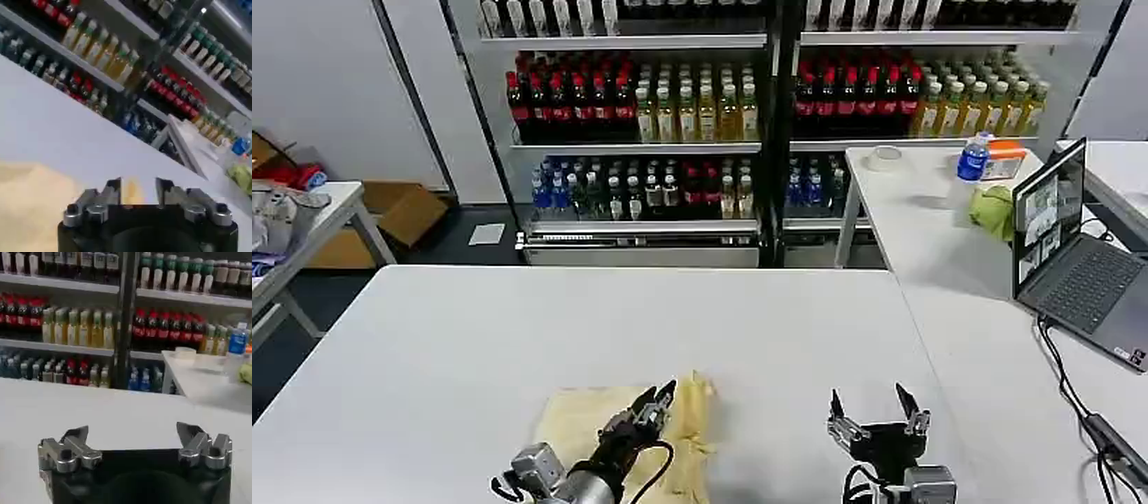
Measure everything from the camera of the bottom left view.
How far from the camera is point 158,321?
1.366m

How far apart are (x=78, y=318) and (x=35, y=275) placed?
328mm

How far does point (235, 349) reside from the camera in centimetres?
85.5

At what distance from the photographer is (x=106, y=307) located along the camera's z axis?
64.81 inches

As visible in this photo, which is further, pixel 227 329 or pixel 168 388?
pixel 227 329

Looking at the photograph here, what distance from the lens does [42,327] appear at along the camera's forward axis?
1366mm

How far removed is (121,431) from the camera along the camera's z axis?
452 millimetres

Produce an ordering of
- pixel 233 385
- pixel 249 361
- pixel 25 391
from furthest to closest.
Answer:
pixel 249 361
pixel 233 385
pixel 25 391

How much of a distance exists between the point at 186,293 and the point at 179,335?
24.2cm

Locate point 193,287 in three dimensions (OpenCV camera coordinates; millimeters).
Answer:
(392, -526, 1320)

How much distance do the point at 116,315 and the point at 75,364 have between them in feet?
1.320

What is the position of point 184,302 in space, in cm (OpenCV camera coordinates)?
(40.1, -51.7, 155.7)

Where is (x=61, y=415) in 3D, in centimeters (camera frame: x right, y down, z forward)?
(-13.8, 8.0, 48.4)

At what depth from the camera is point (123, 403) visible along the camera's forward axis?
568 mm

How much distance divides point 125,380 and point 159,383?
0.740 feet

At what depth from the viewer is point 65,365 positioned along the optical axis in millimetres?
1482

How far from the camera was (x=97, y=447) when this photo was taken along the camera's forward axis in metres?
0.395

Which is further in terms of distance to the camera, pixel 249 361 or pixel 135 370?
pixel 135 370

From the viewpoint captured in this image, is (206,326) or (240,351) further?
(206,326)

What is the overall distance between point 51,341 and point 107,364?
39.8cm

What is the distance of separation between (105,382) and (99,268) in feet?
2.190

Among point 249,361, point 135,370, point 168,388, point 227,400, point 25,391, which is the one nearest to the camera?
point 25,391

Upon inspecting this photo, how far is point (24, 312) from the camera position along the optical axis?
1.330 meters
